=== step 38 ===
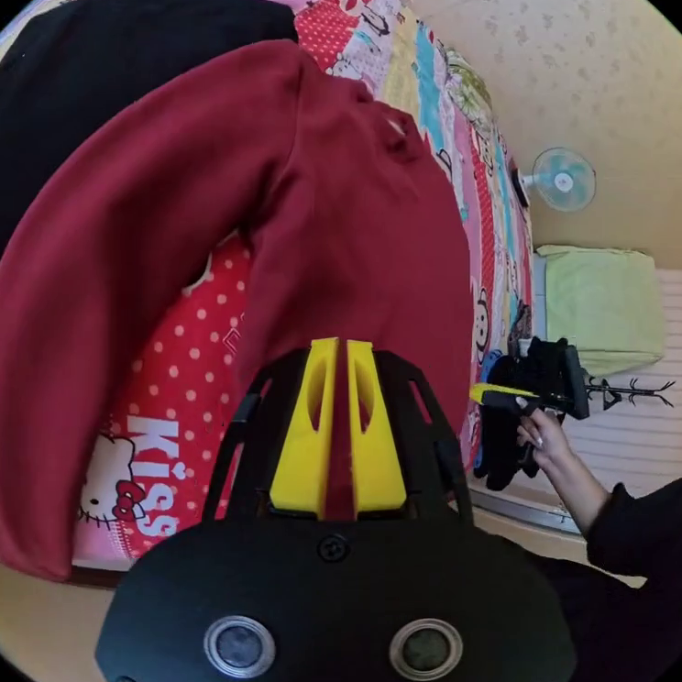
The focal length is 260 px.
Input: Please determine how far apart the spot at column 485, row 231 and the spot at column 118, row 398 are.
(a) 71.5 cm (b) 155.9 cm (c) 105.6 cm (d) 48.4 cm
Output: (c)
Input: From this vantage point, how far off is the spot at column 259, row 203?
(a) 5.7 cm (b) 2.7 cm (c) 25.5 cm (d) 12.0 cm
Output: (c)
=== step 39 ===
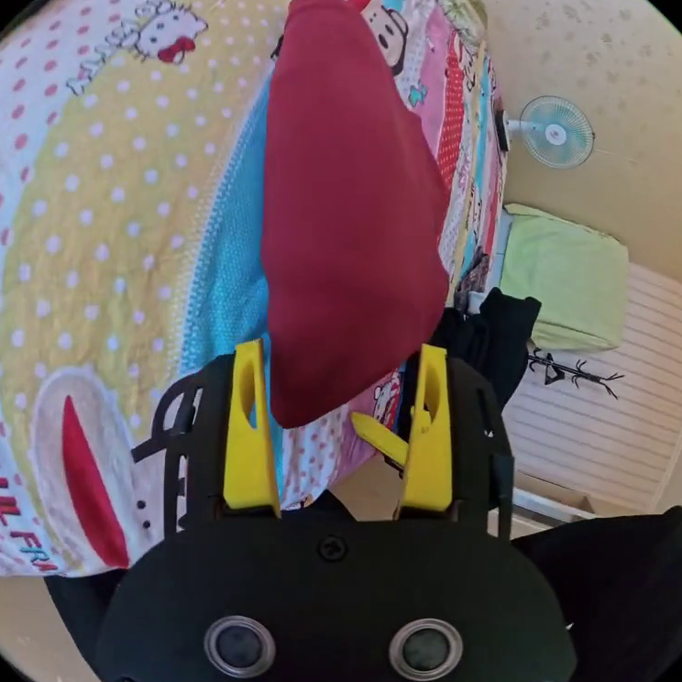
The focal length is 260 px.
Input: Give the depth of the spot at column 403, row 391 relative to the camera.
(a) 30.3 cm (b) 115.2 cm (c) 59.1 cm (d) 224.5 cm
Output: (c)
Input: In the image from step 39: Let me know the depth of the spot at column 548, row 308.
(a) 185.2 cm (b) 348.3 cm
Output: (a)
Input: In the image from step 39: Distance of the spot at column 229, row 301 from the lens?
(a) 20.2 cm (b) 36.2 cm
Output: (a)
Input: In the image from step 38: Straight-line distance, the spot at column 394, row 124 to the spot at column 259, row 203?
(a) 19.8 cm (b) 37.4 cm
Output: (b)
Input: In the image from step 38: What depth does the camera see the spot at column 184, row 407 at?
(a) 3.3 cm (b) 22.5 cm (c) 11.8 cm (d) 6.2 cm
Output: (b)
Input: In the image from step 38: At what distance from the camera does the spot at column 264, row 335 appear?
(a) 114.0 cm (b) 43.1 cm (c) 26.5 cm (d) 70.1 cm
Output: (c)
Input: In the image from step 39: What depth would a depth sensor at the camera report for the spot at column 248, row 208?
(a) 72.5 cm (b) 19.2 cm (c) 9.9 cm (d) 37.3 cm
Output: (b)
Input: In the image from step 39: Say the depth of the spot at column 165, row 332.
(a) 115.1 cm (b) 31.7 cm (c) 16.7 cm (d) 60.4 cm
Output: (c)
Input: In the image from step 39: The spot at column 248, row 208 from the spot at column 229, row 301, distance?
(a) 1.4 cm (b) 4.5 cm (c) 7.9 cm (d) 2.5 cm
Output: (c)
